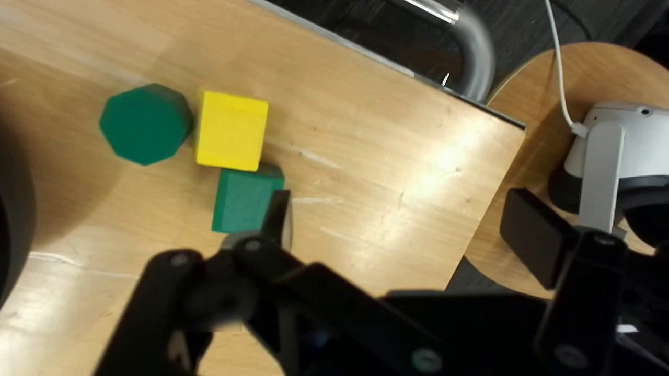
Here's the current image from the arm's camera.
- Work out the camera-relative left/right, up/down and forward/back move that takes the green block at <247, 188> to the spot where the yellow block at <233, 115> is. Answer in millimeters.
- left 3 millimeters, up 39 millimeters and back 21 millimeters
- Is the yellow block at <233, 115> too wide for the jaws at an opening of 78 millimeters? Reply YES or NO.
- NO
